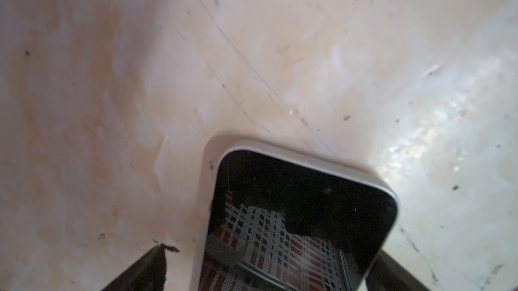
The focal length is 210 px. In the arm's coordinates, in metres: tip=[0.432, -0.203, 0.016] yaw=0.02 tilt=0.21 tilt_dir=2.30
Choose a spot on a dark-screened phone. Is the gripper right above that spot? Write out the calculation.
Dark-screened phone: at (297, 236)
Spot straight below the gripper: (263, 260)
Error right in the picture ≈ 0.014 m
Error up in the picture ≈ 0.014 m
Picture right, in the arm's axes = (cos(yaw), sin(yaw)) = (cos(0.02), sin(0.02)) = (1.000, 0.020)
Picture up, in the arm's axes = (-sin(yaw), cos(yaw)) = (-0.020, 1.000)
Move = error right × picture right + error up × picture up = 0.014 × (1.000, 0.020) + 0.014 × (-0.020, 1.000) = (0.014, 0.014) m
Goal = tip + move = (0.432, -0.203) + (0.014, 0.014) = (0.446, -0.189) m
Length of the move = √(0.014² + 0.014²) = 0.01980 m
Lined up (within 0.02 m)? 0.01980 < 0.02, so yes
